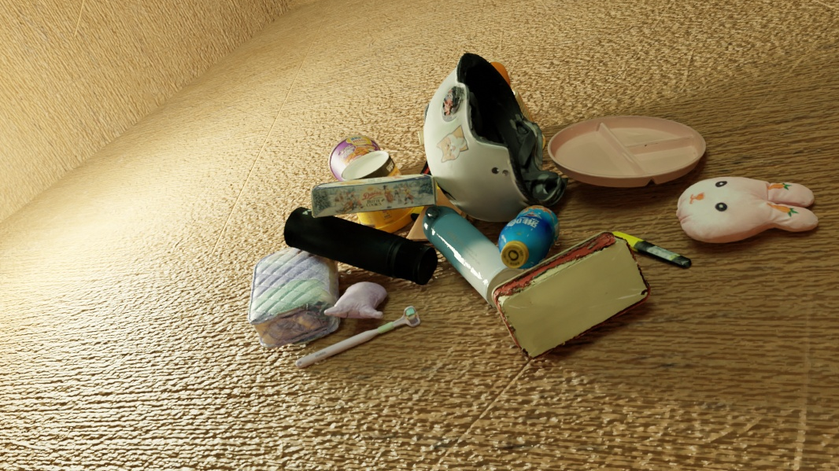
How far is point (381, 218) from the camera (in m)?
1.22
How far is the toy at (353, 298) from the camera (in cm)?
105.4
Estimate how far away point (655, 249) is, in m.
0.92
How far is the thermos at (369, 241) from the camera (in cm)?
112.2
